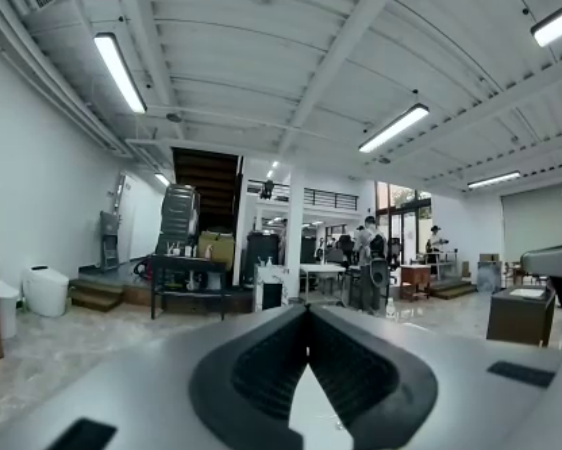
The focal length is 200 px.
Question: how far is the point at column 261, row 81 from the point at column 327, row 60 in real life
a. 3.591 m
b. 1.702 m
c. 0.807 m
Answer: c

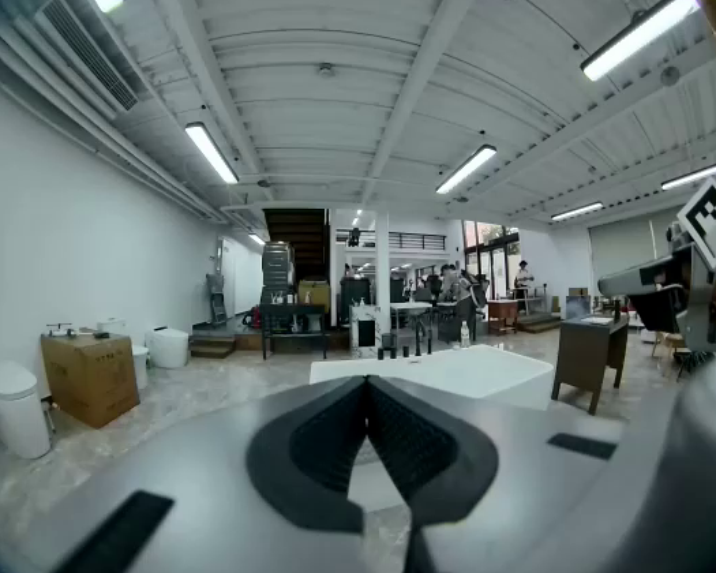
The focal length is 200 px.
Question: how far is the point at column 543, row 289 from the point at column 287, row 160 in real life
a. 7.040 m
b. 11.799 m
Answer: a

